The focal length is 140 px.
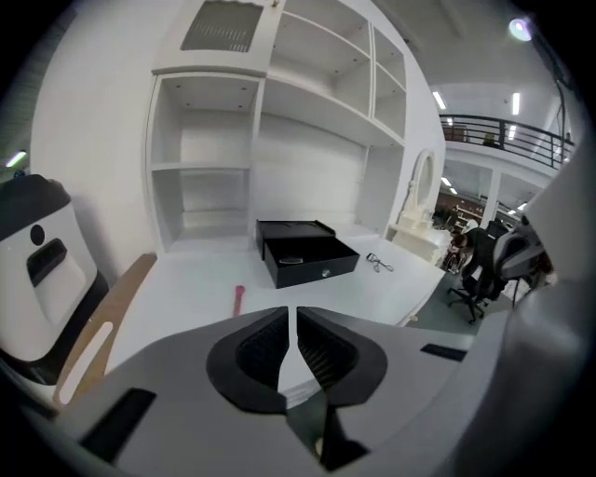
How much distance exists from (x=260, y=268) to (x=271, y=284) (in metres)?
0.066

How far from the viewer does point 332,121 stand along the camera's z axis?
0.476 m

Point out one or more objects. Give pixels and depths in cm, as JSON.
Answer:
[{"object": "stick", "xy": [239, 299], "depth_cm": 24.4}]

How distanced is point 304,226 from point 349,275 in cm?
22.3

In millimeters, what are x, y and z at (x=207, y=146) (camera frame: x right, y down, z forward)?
(-342, -353, 425)

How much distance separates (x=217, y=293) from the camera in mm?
250

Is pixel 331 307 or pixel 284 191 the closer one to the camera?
pixel 331 307

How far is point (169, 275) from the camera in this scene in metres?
0.261

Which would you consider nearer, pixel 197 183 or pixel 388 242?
pixel 197 183

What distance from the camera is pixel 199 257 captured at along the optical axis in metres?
0.347

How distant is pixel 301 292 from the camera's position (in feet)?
0.956

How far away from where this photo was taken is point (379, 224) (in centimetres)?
73.4

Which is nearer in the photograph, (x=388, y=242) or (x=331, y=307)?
(x=331, y=307)

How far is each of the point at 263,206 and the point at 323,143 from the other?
43.6 centimetres

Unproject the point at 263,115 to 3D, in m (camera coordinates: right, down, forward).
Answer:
(-0.139, -0.511, 0.459)

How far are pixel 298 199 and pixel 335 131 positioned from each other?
399 millimetres

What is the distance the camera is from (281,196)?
638mm

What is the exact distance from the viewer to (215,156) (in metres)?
0.454
